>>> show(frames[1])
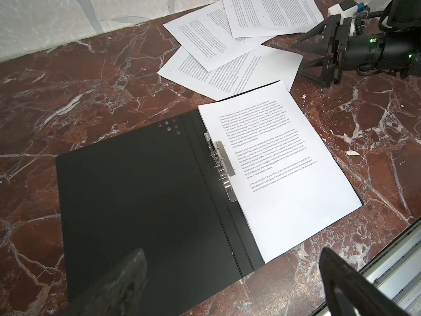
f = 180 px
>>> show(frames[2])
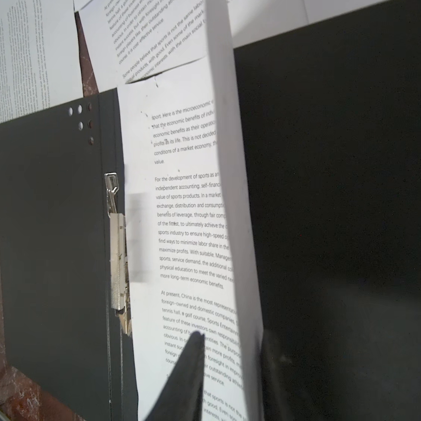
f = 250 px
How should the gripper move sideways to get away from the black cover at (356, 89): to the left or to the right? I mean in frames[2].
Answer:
left
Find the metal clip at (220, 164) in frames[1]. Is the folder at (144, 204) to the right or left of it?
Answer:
left
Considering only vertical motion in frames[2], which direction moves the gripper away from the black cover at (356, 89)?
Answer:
down
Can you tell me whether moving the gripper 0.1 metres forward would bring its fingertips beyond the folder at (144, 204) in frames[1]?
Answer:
no
